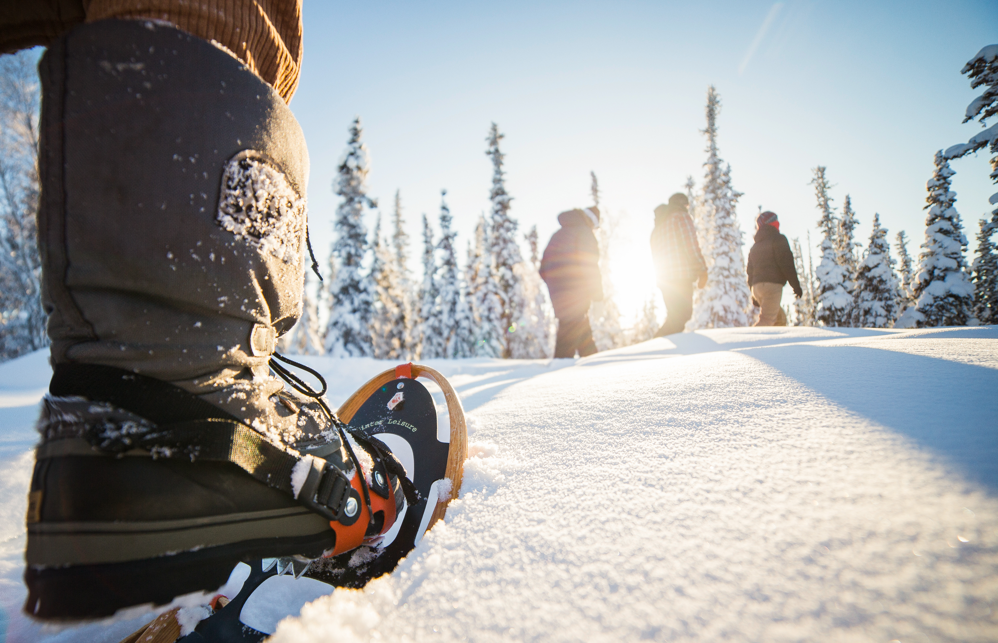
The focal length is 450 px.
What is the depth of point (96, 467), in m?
0.264
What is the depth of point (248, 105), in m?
0.330
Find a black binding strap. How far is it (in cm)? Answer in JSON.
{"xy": [199, 432], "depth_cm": 29.4}
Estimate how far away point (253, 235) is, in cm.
33.3
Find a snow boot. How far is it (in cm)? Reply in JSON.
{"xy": [180, 334], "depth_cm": 30.4}
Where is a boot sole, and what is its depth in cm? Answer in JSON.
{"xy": [147, 577], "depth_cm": 26.7}
